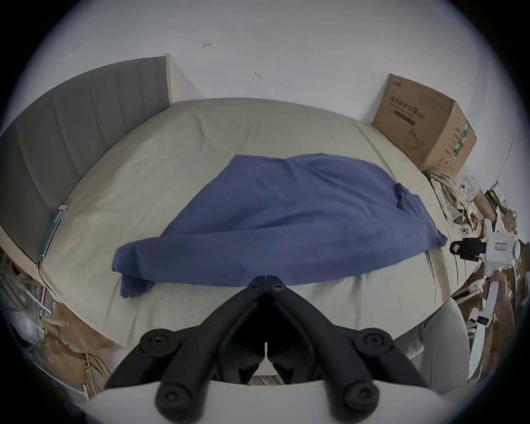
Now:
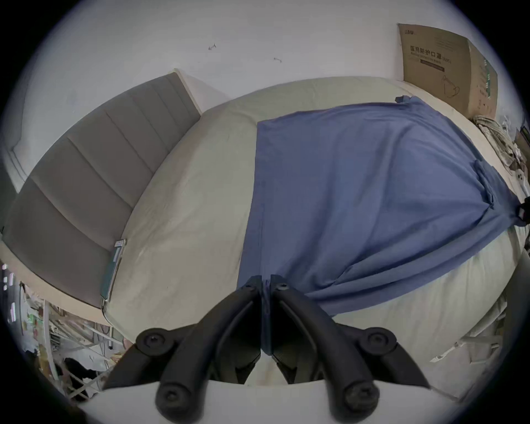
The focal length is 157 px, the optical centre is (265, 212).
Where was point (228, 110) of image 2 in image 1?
[192, 109]
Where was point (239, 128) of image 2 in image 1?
[187, 131]
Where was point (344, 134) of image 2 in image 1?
[262, 160]
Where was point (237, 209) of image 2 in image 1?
[150, 201]
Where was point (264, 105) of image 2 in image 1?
[221, 115]
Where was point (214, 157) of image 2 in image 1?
[156, 152]
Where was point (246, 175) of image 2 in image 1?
[168, 175]
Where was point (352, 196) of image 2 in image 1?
[233, 211]
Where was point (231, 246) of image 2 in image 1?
[136, 227]
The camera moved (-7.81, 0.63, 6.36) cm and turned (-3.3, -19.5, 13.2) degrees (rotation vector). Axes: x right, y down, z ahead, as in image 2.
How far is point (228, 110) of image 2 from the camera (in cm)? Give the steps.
In image 1: (192, 109)
Lens distortion: too large to triangulate
Estimated depth ≈ 63.6 cm
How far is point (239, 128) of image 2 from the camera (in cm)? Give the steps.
In image 1: (187, 131)
Lens distortion: too large to triangulate
Estimated depth ≈ 42.1 cm
